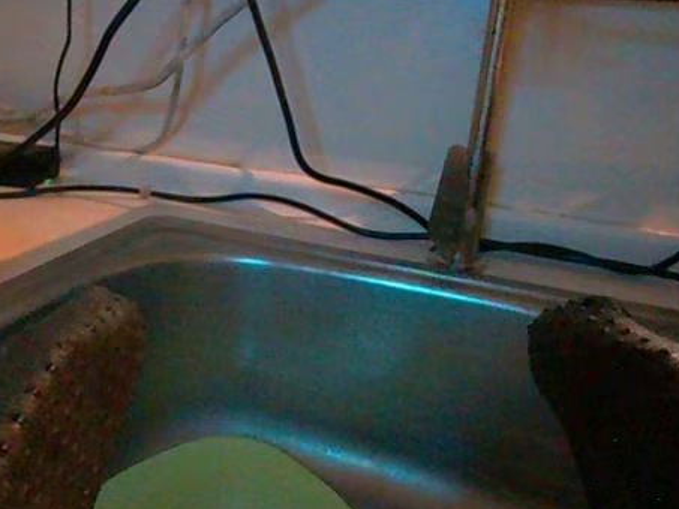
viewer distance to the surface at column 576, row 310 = 9.2 cm
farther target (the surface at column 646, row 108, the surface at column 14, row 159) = the surface at column 14, row 159
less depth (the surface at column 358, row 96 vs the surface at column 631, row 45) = the surface at column 631, row 45
